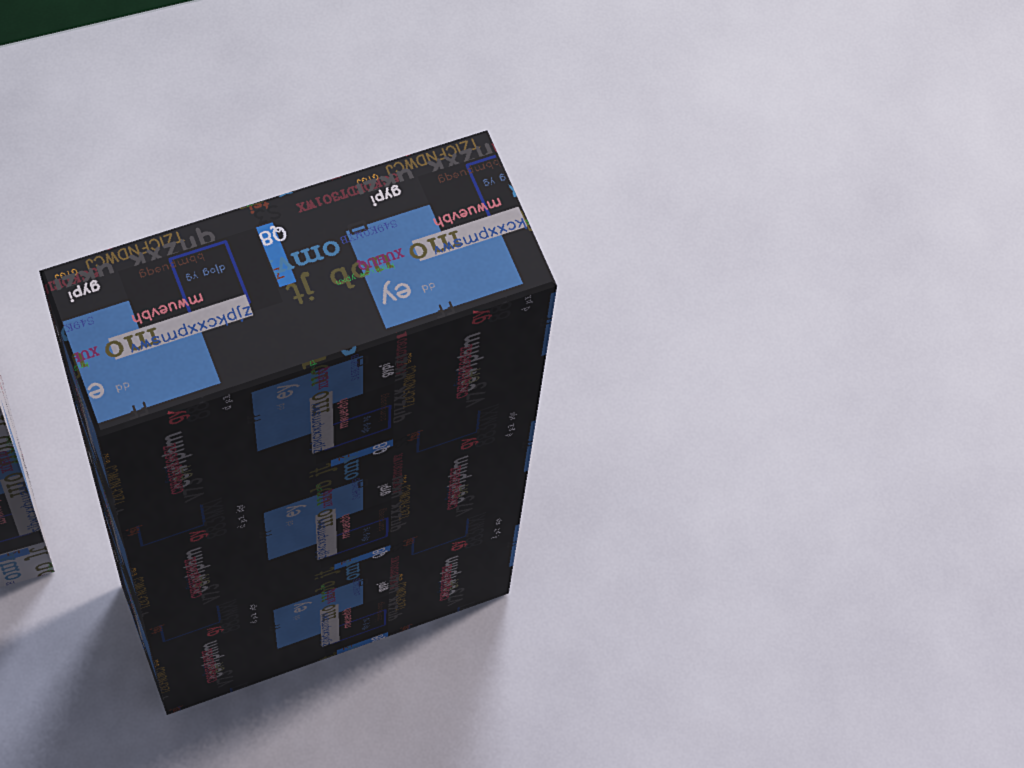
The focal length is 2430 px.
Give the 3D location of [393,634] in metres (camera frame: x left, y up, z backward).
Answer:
(0.029, -0.060, -0.585)

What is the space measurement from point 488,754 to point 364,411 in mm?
143

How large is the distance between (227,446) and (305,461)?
2.4 cm

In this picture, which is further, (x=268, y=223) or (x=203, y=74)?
(x=203, y=74)

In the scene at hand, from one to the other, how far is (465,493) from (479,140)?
0.311 ft

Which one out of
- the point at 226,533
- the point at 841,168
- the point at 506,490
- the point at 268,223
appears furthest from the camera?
the point at 841,168

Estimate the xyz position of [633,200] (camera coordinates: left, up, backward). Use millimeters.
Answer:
(-32, 48, -640)

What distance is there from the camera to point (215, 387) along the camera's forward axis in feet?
1.410

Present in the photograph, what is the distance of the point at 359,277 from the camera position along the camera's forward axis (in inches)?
17.34

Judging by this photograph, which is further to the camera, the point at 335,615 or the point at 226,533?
the point at 335,615

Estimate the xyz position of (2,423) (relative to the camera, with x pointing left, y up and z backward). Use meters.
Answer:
(0.106, -0.008, -0.506)

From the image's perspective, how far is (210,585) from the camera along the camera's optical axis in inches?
20.06

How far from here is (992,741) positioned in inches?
22.95

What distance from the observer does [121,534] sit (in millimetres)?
470

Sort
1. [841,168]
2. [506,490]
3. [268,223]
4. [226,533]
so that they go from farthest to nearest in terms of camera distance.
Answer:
[841,168] → [506,490] → [226,533] → [268,223]

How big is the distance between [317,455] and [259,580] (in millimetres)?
58

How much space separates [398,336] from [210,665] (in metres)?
0.147

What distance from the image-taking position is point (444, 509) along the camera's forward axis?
0.523m

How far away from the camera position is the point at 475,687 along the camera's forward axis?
0.581m

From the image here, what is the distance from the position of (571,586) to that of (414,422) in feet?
0.431

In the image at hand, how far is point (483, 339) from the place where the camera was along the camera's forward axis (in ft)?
1.481

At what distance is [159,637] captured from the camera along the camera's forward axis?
1.724 ft
